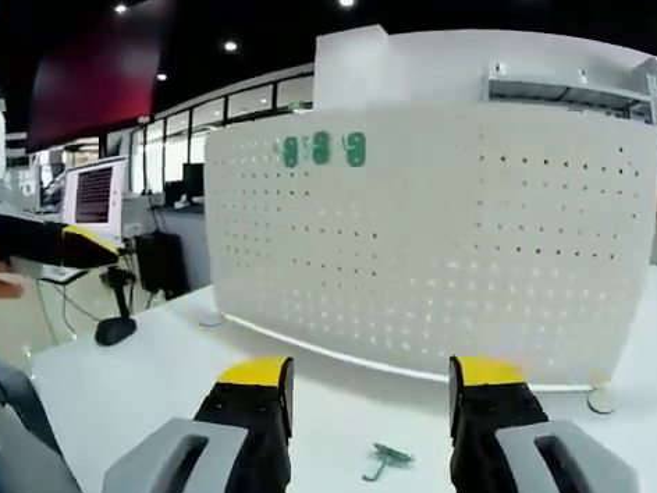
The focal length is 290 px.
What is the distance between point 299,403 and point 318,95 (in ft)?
9.56

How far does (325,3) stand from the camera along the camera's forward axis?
234.4 cm

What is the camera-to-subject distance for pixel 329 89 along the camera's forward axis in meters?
2.64

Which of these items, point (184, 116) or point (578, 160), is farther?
point (184, 116)

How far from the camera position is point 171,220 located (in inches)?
95.15

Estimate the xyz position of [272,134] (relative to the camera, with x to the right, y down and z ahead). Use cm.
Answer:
(-8.9, -16.7, 42.0)

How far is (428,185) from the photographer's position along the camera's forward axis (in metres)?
0.33

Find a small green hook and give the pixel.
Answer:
(387, 457)

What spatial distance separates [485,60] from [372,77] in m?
1.11

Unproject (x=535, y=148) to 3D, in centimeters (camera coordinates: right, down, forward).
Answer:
(22.5, -10.6, 25.3)

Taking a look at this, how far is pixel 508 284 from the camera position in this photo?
0.30 meters

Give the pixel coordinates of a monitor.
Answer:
(91, 195)

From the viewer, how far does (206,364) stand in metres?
0.42

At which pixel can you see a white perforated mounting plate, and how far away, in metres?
(450,247), 0.328 metres

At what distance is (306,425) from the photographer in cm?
30.8

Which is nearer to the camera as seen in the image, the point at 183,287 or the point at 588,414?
the point at 588,414

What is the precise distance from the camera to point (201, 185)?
2.73 meters

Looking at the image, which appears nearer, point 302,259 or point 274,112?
point 302,259

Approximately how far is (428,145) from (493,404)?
0.31m

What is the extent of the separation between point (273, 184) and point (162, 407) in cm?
36.6
